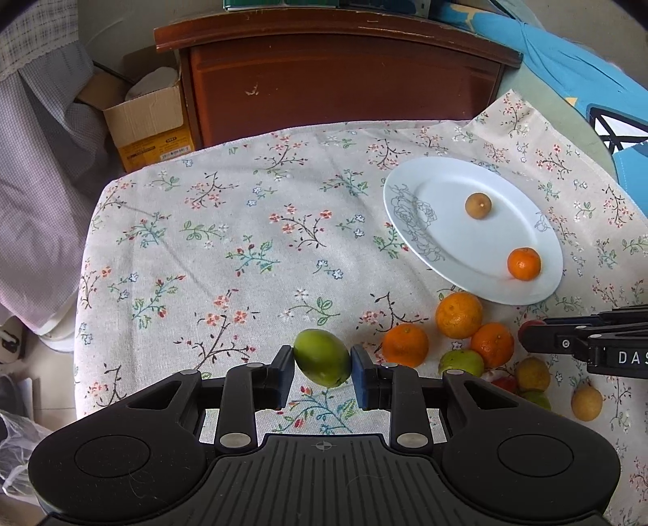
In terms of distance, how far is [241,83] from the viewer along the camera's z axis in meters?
0.27

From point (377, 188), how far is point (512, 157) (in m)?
0.27

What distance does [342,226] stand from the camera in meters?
0.26

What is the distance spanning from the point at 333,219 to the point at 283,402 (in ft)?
0.61

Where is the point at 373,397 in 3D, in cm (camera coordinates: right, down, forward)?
(1.7, 4.3, 10.3)

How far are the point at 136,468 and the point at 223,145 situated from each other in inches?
13.70

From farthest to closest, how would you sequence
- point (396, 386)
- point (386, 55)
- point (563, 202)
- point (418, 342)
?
point (563, 202) > point (386, 55) > point (418, 342) > point (396, 386)

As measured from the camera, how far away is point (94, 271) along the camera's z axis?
0.694ft

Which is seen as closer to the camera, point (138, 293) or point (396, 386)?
point (396, 386)

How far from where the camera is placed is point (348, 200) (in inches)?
11.02

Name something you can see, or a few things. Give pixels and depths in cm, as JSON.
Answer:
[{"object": "cabinet", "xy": [335, 81], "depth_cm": 30.2}, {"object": "green fruit", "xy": [321, 357], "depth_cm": 14.0}]

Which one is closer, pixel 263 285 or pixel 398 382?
pixel 398 382

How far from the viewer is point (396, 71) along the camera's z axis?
307mm

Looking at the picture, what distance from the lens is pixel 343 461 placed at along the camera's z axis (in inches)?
2.17

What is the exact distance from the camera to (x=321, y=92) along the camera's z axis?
0.31 metres

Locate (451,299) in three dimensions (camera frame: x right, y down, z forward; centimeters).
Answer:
(8.8, 1.4, 19.8)

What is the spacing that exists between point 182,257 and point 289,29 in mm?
245

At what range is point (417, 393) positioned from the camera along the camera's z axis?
3.24 inches
